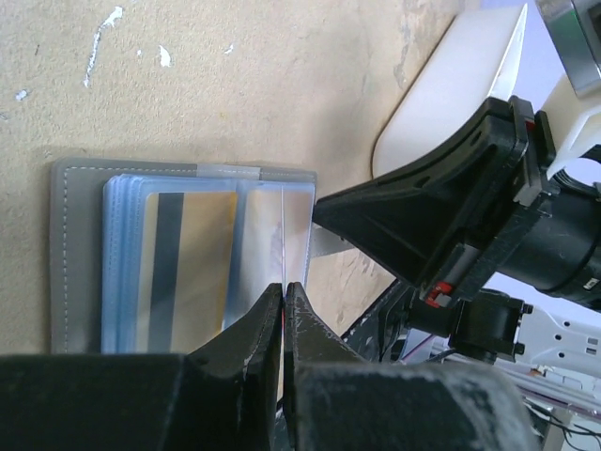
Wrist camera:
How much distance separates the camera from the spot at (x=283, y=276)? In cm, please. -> 22.9 cm
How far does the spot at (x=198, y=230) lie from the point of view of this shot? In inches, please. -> 6.2 in
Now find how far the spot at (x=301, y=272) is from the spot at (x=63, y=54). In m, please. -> 0.177 m
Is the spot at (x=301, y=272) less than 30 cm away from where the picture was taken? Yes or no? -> Yes
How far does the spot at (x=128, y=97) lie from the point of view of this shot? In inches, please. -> 5.2 in
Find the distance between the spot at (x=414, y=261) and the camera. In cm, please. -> 21.4 cm
